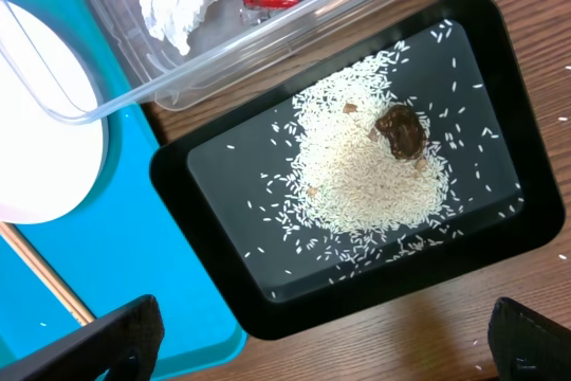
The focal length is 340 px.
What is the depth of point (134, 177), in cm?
30.6
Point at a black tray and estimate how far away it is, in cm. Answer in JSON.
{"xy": [205, 178], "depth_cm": 30.0}
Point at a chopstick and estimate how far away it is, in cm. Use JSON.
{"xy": [7, 232], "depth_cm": 33.0}
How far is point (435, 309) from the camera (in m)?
0.318
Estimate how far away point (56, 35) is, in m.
0.261
